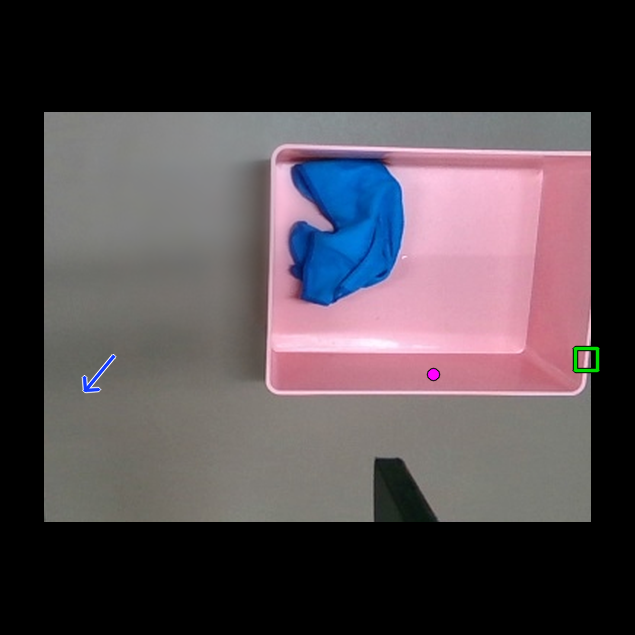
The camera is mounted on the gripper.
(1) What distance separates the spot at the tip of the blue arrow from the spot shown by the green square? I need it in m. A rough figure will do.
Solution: approx 0.54 m
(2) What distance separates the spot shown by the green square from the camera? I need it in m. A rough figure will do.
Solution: Roughly 0.60 m.
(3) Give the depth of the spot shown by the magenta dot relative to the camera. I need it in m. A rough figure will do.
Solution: That's 0.63 m.
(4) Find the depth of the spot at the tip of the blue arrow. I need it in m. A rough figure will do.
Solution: That's 0.64 m.
